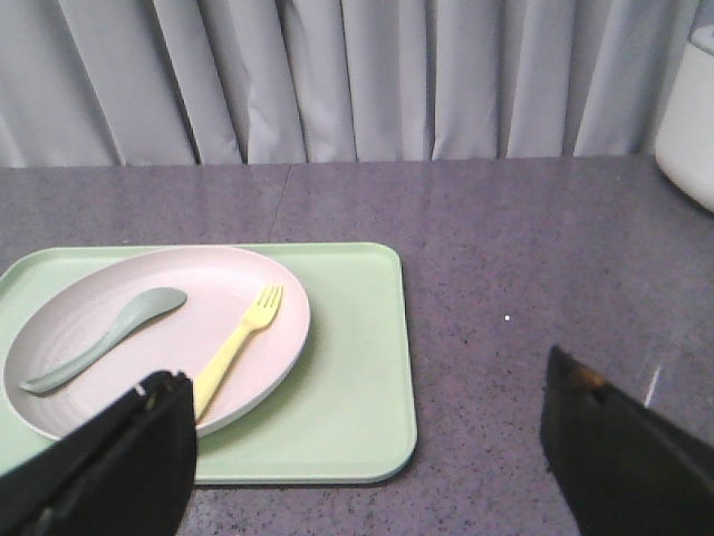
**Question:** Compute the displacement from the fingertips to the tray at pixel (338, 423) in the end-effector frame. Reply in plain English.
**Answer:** Your fingertips get to the tray if you move the hand 0.6 inches left, 6.8 inches down and 8.6 inches forward.

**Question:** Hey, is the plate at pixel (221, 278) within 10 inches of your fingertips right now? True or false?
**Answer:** false

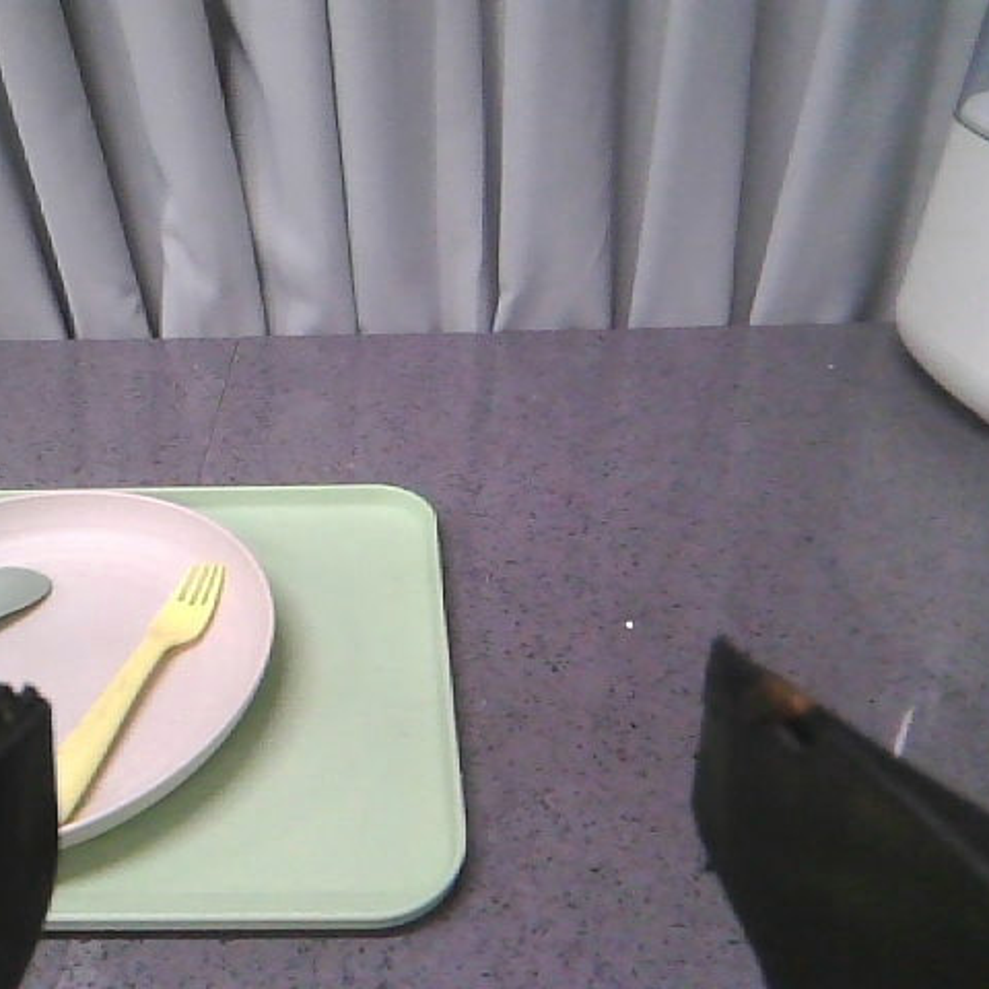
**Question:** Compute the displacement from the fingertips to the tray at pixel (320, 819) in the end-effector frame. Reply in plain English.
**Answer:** Your fingertips get to the tray if you move the hand 0.6 inches left, 7.5 inches down and 8.7 inches forward.

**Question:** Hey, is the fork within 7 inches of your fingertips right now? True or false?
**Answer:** false

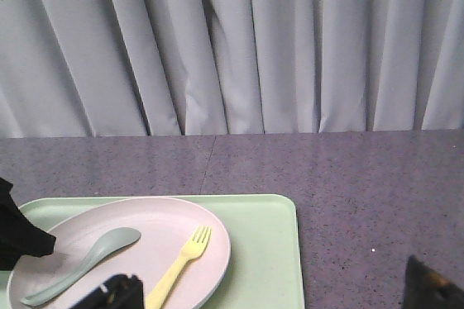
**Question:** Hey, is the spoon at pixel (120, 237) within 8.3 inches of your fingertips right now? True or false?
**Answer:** false

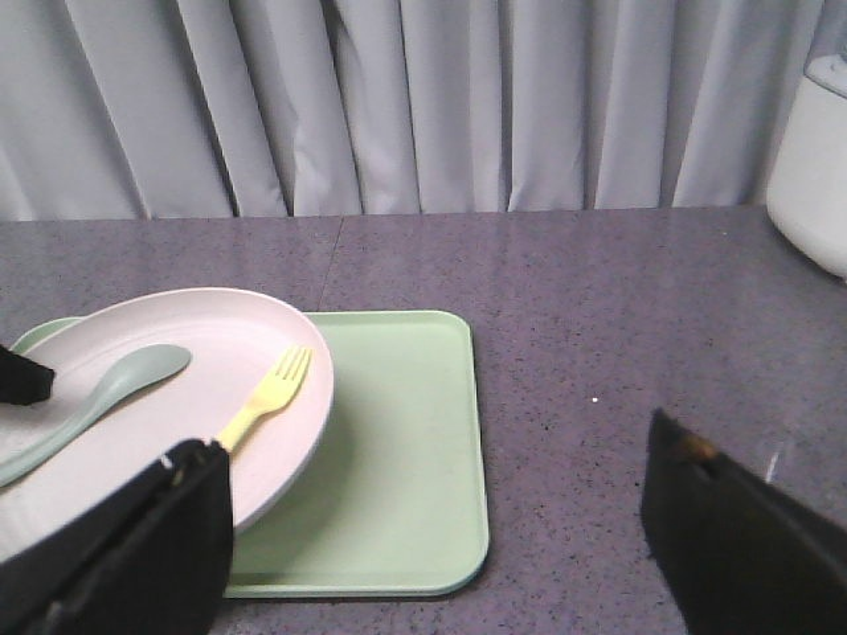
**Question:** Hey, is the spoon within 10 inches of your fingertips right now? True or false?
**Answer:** false

